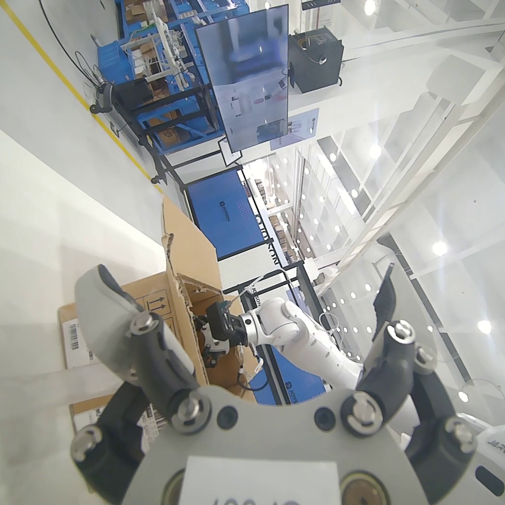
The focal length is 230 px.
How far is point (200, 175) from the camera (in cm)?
388.3
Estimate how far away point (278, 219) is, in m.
5.97
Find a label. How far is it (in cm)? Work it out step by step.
Pixel: (77, 351)
Endpoints: (73, 319), (83, 365)
Size in the image = √((83 − 73)² + (365 − 319)²) = 47 px
Real size ≈ 6.1 cm
Depth = focal length × real size ÷ size in the image = 230 × 6.1 ÷ 47 = 29.9 cm
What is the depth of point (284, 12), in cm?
199.9
